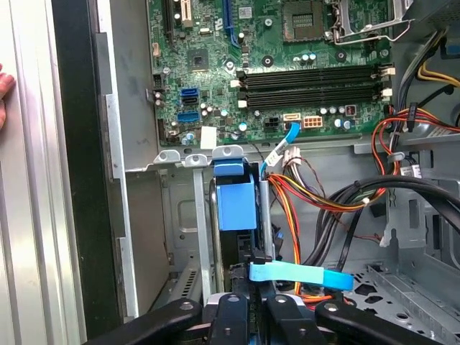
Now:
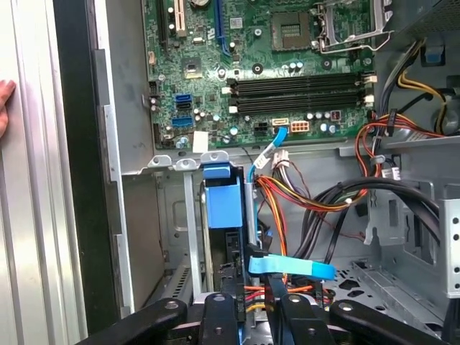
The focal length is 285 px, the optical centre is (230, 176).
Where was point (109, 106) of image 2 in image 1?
[111, 95]
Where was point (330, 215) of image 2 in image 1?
[345, 215]
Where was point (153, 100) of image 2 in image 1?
[157, 95]
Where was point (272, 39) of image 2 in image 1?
[284, 30]
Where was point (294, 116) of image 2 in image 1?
[306, 111]
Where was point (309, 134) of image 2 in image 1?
[322, 130]
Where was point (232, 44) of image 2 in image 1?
[241, 35]
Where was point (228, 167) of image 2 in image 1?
[241, 164]
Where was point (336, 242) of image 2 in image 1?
[350, 244]
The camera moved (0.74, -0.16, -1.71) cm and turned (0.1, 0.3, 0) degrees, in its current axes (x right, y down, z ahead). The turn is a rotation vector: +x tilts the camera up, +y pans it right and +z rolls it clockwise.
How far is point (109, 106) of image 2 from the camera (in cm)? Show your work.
In image 1: (111, 95)
Lens distortion: small
With the camera's turn undone = (111, 95) rotated by (-0.1, -0.3, 0) degrees = (109, 95)
Disparity in y = 95 − 106 = -11 px
Pixels from centre = 95 − 176 = -81 px
Depth = (focal length × move down − pixels from centre × move ahead) ÷ disparity = (285 × (-0.16) − (-81) × (-1.71)) ÷ (-11) = (-45.6 − 138.51) ÷ (-11) = -184.11 ÷ (-11) = 16.7 cm
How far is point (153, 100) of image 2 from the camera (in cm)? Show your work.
In image 1: (157, 95)
Lens distortion: small
With the camera's turn undone = (157, 95) rotated by (-0.1, -0.3, 0) degrees = (155, 95)
Disparity in y = 95 − 100 = -5 px, too small to triangulate
Depth ≈ 31.8 cm
